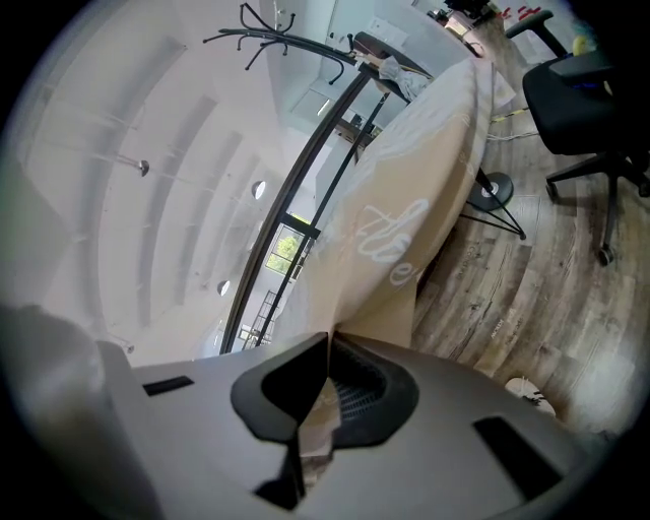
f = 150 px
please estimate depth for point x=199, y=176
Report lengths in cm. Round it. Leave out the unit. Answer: 267
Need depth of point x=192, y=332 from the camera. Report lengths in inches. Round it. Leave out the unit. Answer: 144
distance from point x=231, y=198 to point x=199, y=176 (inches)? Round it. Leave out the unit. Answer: 56
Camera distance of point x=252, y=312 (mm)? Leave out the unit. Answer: 5943
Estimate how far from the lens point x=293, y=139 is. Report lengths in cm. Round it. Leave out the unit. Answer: 287
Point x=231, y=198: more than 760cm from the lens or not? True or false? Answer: false
